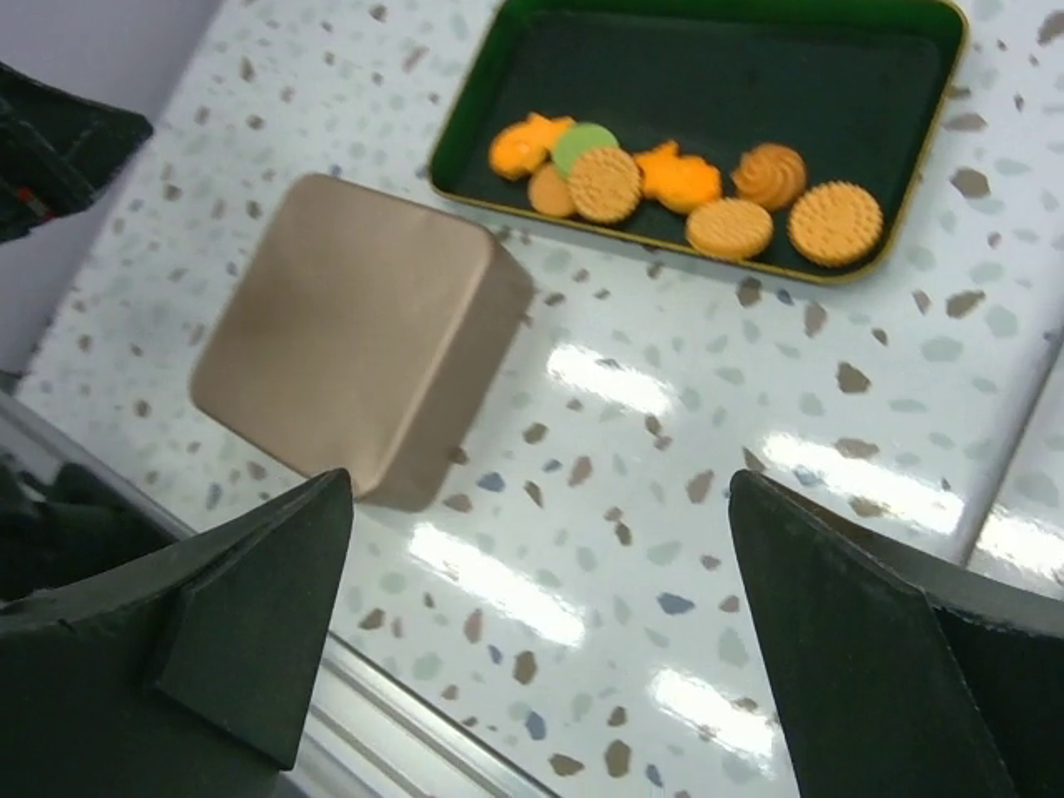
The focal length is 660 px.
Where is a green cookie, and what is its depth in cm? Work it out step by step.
Location: (582, 137)
Edges: (553, 161), (605, 129)
Apparent size = √((605 − 553)² + (161 − 129)²) = 61 px
Physical size ≈ 4.1 cm
Depth = focal length × physical size ÷ apparent size = 660 × 4.1 ÷ 61 = 44.4 cm
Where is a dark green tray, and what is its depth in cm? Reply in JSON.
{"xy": [840, 82], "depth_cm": 39.5}
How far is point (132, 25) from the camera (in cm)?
63.7
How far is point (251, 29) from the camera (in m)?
0.626
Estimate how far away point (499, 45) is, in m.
0.488
